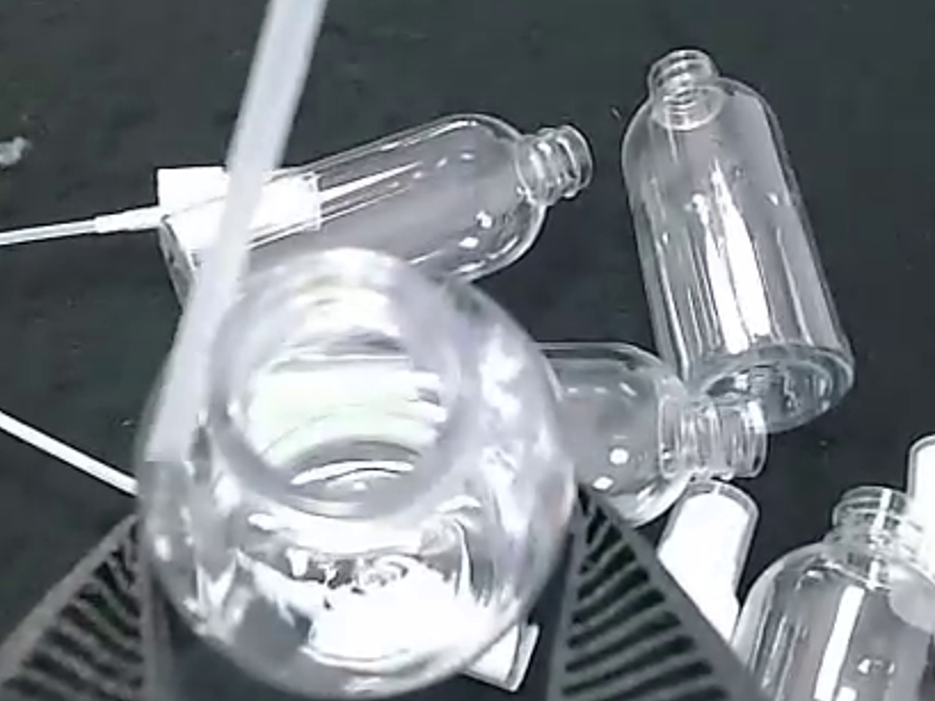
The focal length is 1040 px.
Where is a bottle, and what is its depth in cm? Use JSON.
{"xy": [746, 323], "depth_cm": 23.1}
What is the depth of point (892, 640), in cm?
20.8
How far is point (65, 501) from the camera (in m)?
0.236
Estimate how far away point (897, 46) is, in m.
0.317
